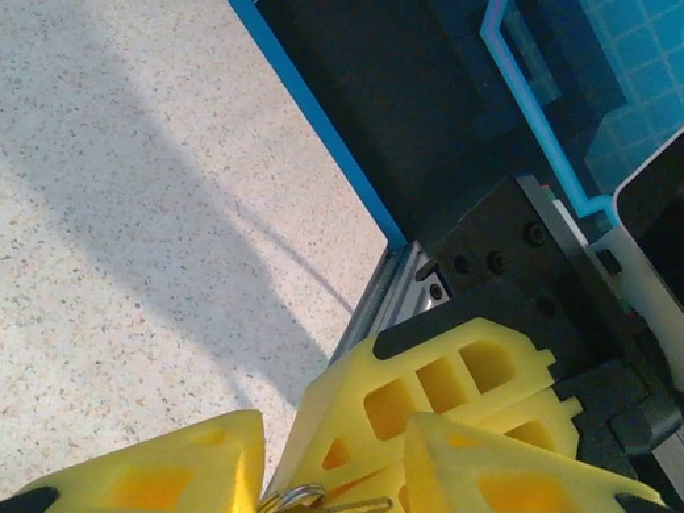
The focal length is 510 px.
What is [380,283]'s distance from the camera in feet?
1.953

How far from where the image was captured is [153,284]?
13.46 inches

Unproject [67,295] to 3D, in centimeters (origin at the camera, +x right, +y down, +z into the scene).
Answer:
(-15.9, 2.2, 29.1)

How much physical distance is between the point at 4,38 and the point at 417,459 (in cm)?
37.2

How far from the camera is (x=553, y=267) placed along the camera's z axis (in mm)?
131

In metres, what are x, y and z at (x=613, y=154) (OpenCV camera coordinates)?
(0.305, -0.115, 0.579)

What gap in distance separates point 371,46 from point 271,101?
147 mm

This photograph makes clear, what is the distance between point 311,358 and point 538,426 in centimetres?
34.7

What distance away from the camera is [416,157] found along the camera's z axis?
2.138 feet

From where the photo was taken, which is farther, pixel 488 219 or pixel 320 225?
pixel 320 225

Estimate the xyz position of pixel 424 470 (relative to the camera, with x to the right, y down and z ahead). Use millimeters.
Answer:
(12, 30, 73)

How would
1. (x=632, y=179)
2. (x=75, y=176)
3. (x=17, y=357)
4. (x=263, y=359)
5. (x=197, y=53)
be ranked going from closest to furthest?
(x=632, y=179), (x=17, y=357), (x=75, y=176), (x=263, y=359), (x=197, y=53)

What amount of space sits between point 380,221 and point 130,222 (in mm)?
388

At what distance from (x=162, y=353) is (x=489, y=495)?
0.292m

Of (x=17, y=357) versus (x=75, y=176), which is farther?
(x=75, y=176)

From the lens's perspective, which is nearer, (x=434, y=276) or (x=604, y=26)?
(x=434, y=276)

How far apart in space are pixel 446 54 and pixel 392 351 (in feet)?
1.789

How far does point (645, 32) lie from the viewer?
0.515m

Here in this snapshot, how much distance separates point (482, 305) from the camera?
117 millimetres

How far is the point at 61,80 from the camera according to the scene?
1.120 ft

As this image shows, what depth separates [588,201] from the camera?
601 mm

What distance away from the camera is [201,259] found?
38.6cm

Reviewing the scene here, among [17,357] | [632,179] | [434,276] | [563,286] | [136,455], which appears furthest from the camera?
[17,357]
